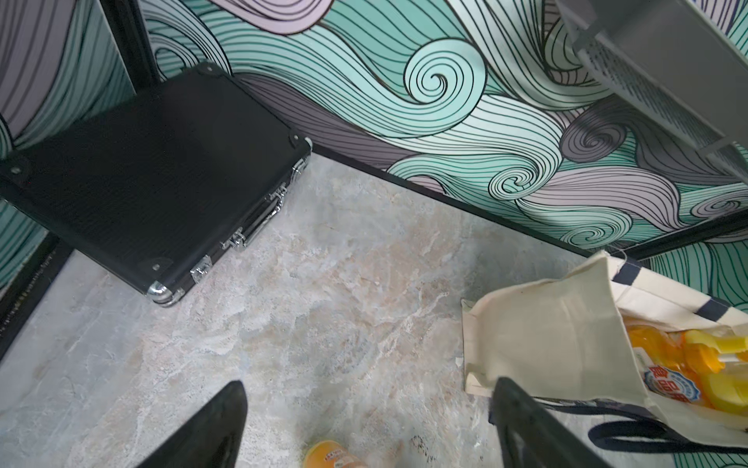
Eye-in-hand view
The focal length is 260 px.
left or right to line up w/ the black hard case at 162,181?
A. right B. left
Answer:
B.
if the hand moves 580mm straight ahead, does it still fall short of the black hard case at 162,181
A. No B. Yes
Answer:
A.
